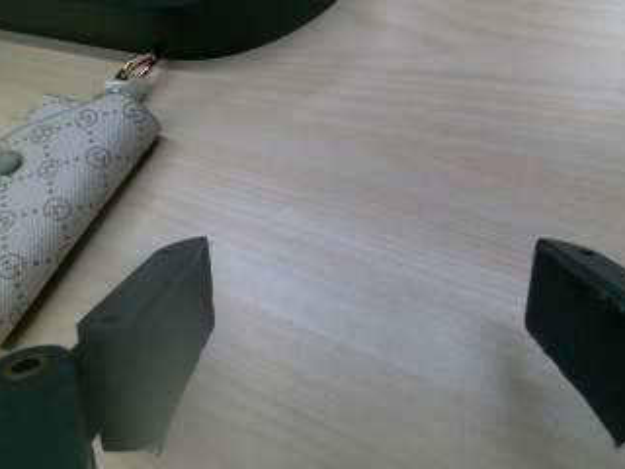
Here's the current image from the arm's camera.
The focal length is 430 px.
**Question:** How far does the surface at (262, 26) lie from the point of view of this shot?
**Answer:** That's 0.198 m.

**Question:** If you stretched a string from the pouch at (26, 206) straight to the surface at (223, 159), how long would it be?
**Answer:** Looks like 0.073 m.

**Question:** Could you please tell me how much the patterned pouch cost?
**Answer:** I'm afraid I can't tell its price from the photo.

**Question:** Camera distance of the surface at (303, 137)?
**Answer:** I'd estimate 0.173 m.

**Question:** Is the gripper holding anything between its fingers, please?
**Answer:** No, nothing

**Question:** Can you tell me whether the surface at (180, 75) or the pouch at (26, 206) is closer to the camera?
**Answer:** The pouch at (26, 206), it seems.

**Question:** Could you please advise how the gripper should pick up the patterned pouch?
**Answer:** Gently, by its sides

